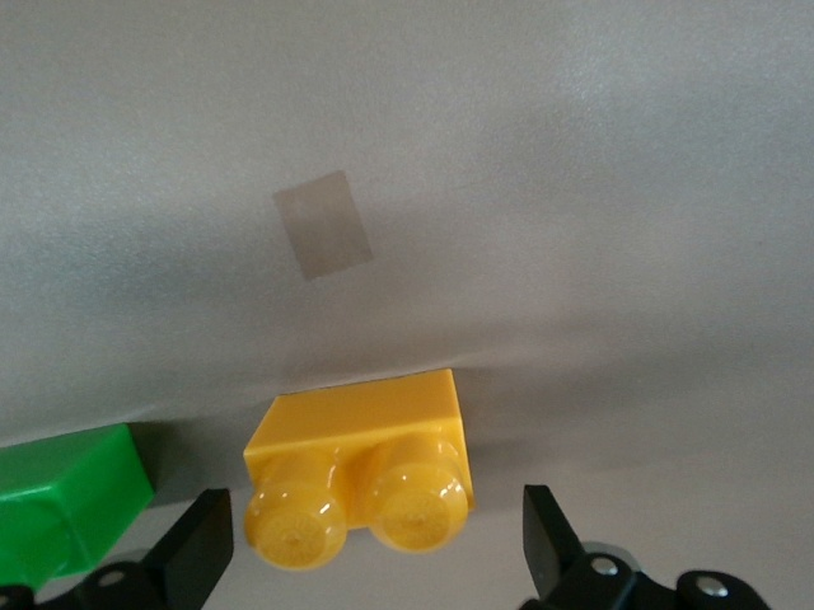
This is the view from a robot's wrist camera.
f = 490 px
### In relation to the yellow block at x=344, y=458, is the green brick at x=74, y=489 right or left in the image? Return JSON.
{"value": "left"}

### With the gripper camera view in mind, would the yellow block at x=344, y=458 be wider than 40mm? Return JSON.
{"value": true}

